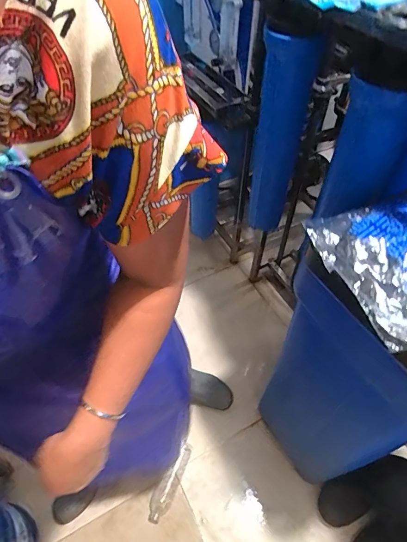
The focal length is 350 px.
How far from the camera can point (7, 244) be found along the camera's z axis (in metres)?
0.22

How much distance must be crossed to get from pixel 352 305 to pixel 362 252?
0.08m

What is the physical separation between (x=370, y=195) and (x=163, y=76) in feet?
2.00

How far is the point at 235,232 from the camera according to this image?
1.58 meters

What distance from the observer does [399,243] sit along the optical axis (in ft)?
1.83

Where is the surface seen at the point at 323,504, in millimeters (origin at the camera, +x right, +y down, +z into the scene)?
(346, 675, 1018)

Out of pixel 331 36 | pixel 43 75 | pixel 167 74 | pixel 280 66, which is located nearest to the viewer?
pixel 43 75

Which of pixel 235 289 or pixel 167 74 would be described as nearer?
pixel 167 74

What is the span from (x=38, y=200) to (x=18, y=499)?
110.6 cm

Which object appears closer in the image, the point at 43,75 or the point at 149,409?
the point at 43,75

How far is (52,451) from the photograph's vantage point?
40.2 centimetres

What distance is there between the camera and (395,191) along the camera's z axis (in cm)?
64.6

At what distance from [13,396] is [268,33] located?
2.686ft

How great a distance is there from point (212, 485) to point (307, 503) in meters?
0.28

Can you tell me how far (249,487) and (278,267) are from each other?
798 millimetres

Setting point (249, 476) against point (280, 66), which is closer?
point (280, 66)

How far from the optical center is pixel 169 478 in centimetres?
105.1

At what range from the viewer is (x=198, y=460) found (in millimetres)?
1113

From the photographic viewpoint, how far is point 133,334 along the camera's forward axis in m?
0.38

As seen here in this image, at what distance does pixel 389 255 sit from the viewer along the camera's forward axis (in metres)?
0.55

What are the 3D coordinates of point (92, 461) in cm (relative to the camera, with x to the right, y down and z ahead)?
(-13.0, 22.4, 41.3)

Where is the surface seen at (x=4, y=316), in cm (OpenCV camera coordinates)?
(-16.1, 3.7, 28.6)

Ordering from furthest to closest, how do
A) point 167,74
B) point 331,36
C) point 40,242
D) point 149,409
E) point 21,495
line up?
point 21,495 → point 149,409 → point 331,36 → point 40,242 → point 167,74
